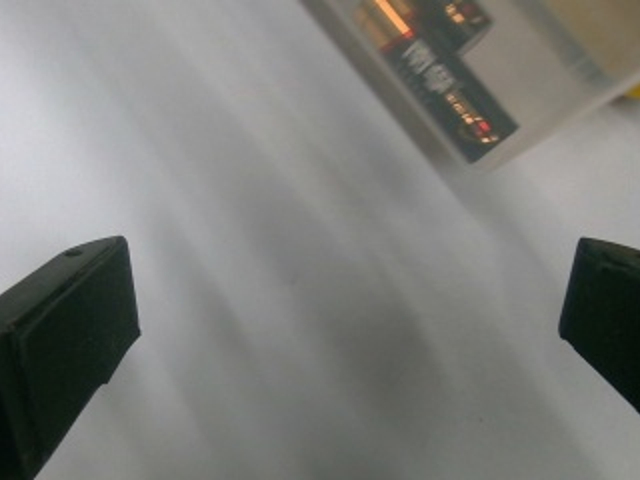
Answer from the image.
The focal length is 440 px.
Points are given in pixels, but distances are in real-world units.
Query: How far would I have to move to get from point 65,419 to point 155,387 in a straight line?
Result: 48 mm
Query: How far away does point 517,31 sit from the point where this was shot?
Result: 79 mm
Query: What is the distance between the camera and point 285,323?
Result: 121 mm
